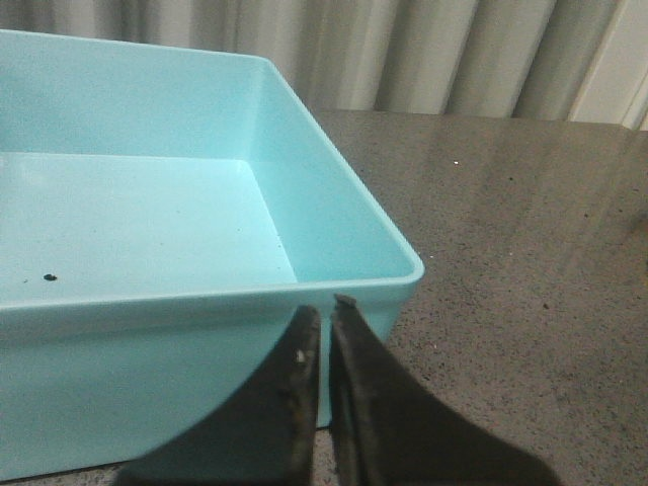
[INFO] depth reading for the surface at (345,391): 86mm
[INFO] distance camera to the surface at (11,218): 336mm
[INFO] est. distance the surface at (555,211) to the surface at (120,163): 438mm
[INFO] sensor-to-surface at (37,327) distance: 158mm
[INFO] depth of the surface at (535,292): 400mm
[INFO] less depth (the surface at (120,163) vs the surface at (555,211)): The surface at (120,163)
